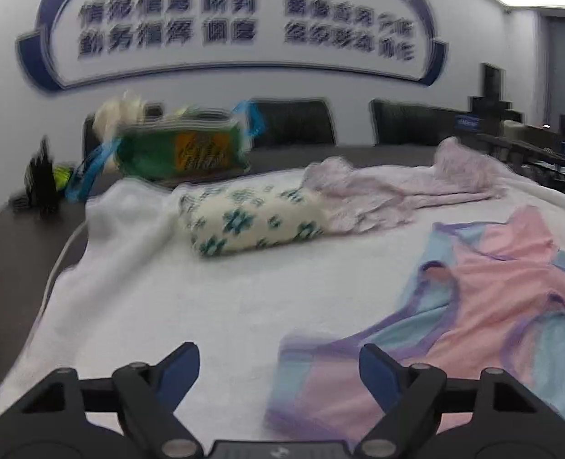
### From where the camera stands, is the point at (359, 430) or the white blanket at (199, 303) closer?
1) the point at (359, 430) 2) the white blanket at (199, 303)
1

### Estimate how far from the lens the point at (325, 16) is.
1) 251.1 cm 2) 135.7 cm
1

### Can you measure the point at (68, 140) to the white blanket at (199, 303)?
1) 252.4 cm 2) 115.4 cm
1

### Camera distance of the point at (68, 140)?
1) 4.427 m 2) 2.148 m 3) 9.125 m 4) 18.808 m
2

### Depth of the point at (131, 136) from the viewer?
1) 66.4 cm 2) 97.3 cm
1

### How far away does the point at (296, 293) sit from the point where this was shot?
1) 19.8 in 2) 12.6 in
2

